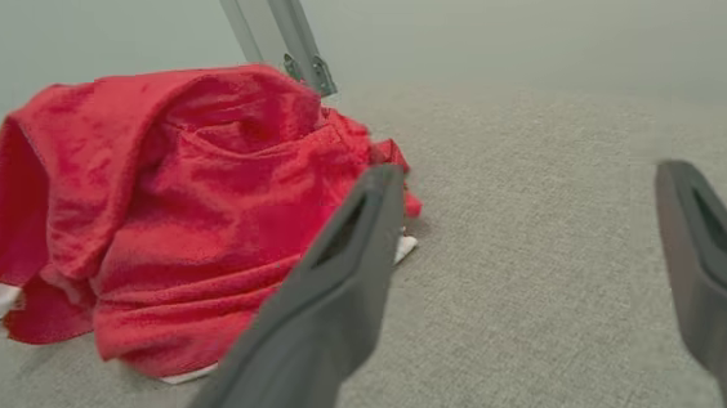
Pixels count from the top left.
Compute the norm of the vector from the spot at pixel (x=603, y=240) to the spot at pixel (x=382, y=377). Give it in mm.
approximately 116 millimetres
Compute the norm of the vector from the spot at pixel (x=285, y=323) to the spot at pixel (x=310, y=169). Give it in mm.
approximately 268 millimetres
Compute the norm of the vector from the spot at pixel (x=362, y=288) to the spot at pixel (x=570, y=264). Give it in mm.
approximately 214 millimetres
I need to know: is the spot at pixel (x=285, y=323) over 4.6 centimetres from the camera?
yes
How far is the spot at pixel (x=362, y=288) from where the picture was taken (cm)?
approximately 8.9 centimetres
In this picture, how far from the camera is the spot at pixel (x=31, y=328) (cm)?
approximately 38.6 centimetres
